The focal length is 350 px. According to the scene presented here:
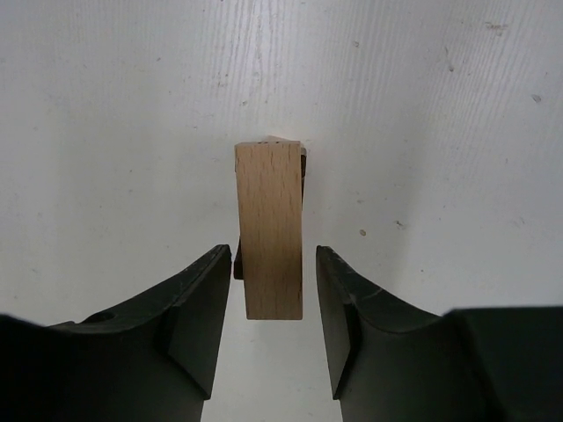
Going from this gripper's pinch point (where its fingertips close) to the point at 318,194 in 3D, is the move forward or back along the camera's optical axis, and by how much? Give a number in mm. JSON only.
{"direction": "forward", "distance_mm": 101}

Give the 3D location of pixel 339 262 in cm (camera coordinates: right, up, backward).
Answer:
(1.9, -1.6, -11.9)

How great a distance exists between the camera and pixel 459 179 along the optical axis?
9.48 inches

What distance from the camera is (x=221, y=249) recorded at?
0.459 ft

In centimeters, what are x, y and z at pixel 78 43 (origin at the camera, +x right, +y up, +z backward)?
(-13.8, 11.6, -22.9)

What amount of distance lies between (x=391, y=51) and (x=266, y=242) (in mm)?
159

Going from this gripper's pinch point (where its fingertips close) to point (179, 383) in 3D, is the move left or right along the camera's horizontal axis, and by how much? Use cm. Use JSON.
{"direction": "left", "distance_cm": 2.0}

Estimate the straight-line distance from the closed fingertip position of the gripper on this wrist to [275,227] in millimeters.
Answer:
15

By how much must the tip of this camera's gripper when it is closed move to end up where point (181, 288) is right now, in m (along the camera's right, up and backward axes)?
(-0.023, -0.004, 0.054)

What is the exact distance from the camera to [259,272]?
0.145m

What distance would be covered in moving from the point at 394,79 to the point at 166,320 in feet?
0.690

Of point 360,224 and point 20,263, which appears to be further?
point 20,263

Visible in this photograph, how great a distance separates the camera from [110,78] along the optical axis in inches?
9.23

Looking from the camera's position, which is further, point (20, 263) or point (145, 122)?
point (20, 263)

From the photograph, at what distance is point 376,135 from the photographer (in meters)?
0.235

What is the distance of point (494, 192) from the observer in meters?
0.242

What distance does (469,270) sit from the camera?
0.261 m

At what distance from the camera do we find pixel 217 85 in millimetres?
232

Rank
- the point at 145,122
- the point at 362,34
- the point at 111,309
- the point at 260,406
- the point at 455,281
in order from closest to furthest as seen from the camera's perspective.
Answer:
the point at 111,309 → the point at 362,34 → the point at 145,122 → the point at 455,281 → the point at 260,406

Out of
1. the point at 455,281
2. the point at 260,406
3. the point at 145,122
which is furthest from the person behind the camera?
the point at 260,406

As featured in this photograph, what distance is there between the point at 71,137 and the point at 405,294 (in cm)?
27.8

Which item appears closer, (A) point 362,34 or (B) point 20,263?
(A) point 362,34

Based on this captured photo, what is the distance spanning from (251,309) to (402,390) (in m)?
0.103

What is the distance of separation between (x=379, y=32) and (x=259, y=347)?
10.03 inches

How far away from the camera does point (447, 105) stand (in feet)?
0.743

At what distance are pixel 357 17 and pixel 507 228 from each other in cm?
18.1

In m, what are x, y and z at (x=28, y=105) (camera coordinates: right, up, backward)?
(-0.182, 0.079, -0.243)
